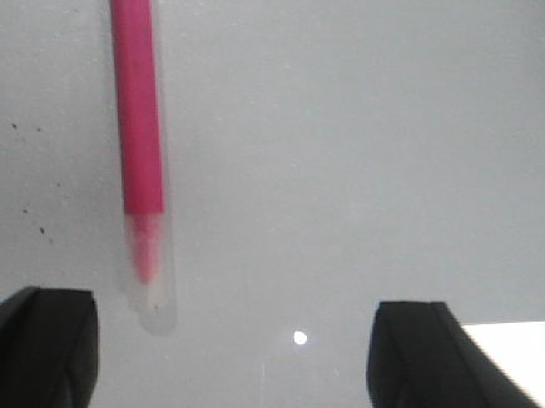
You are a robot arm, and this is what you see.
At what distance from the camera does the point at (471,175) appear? 0.253 metres
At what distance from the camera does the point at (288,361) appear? 0.245 metres
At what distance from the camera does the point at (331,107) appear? 0.251 metres
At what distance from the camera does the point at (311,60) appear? 0.251 metres
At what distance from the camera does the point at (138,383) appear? 0.242 metres
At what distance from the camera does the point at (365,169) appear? 0.250 metres
